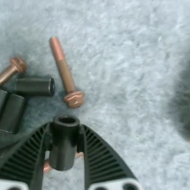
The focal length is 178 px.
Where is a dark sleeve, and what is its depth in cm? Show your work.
Position in the image: (63, 148)
Opposite edges: (62, 170), (66, 115)
Size in the image = sqrt((66 - 62)^2 + (170 - 115)^2) = 55 px
Actual size ≈ 3.9 cm
Depth = focal length * actual size / size in the image = 178 * 3.9 / 55 = 12.6 cm
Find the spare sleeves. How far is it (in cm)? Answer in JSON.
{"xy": [12, 113], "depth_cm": 16.4}
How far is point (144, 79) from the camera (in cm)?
16.4
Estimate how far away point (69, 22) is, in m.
0.188
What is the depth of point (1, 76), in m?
0.175
